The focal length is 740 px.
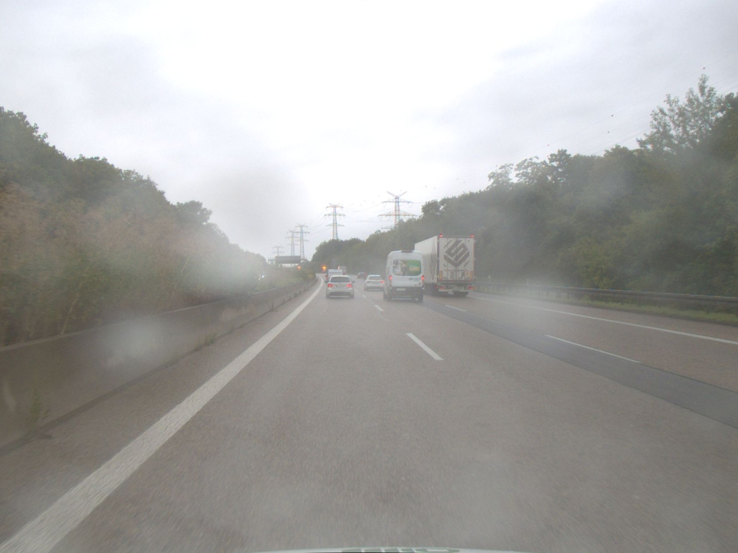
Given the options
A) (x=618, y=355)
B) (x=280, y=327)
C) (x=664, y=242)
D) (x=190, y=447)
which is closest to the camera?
(x=190, y=447)

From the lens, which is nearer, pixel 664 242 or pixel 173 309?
pixel 173 309

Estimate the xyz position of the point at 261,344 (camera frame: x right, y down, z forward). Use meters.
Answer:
(-2.37, 1.42, 16.39)

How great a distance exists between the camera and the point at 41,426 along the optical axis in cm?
695

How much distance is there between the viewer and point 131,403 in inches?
344

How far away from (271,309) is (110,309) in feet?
67.4

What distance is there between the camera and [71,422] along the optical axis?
7649 mm

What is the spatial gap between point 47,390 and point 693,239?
32671 millimetres

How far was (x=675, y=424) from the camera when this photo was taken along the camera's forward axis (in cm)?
791

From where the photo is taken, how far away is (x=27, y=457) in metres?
6.13

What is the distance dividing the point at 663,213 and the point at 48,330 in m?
34.4

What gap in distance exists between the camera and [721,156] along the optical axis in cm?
3601

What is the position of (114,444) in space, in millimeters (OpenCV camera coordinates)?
(-2313, 1449, 6741)

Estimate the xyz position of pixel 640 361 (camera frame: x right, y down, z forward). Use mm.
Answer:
(4960, 1474, 13652)

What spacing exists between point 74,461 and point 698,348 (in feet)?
45.2

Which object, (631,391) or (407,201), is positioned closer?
(631,391)

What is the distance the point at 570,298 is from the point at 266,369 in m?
32.3

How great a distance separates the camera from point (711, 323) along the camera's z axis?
76.8 ft

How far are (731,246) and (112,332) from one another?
28.7m

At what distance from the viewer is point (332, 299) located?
44.7 meters

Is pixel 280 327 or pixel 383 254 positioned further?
pixel 383 254

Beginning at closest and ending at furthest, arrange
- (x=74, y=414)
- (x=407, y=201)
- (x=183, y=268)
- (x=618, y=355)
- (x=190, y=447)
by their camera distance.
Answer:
(x=190, y=447), (x=74, y=414), (x=618, y=355), (x=183, y=268), (x=407, y=201)

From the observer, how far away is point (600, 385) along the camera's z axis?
1050 centimetres
